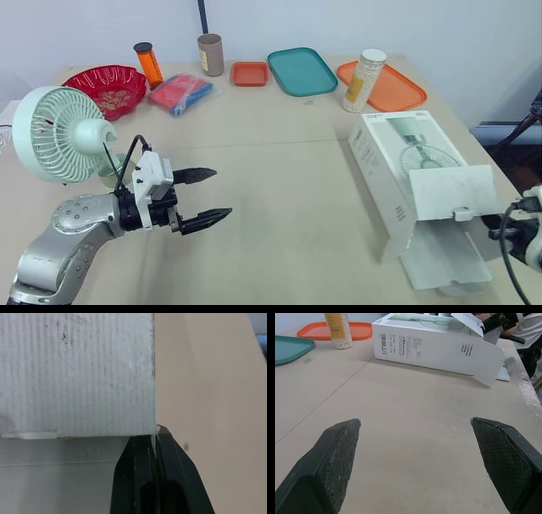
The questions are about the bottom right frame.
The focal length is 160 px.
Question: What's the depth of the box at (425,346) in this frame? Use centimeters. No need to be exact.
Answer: 36cm

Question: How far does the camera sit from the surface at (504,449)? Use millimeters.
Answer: 70mm

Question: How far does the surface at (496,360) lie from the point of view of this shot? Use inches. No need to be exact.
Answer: 13in

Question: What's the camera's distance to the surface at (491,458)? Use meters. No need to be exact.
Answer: 0.08m

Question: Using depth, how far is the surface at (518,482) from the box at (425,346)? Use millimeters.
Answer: 349mm

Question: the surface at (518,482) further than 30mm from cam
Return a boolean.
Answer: true

